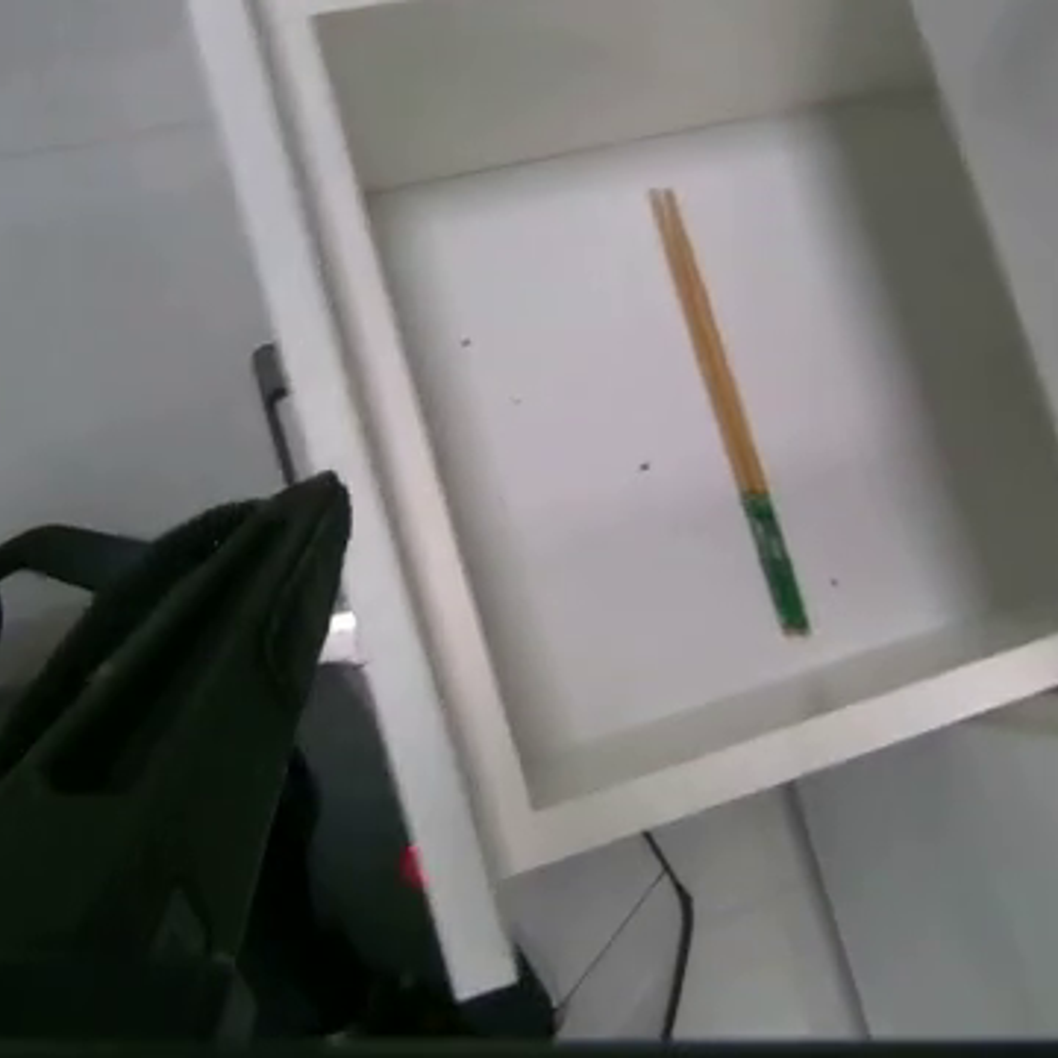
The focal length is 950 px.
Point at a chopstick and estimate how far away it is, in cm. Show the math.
Location: (695, 298)
Endpoints: (659, 188), (798, 634)
Size in pixels = sqrt((798 - 659)^2 + (634 - 188)^2) = 467 px
Actual size ≈ 23.8 cm
Distance = focal length * actual size / size in pixels = 950 * 23.8 / 467 = 48.4 cm
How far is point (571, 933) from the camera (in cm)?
57.6
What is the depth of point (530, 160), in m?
0.47
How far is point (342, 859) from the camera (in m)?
0.57
